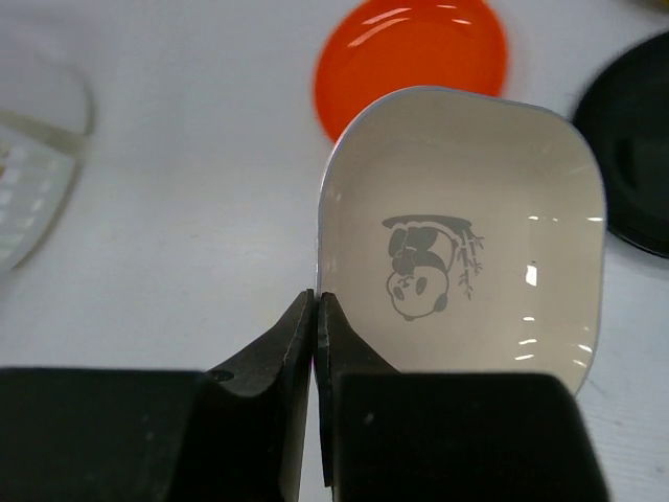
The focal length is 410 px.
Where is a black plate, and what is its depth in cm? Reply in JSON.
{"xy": [621, 117], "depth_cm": 25.8}
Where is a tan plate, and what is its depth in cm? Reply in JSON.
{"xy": [463, 214], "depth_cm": 18.2}
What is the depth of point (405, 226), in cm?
17.6
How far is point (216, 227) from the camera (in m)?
0.365
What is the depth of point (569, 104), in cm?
27.5
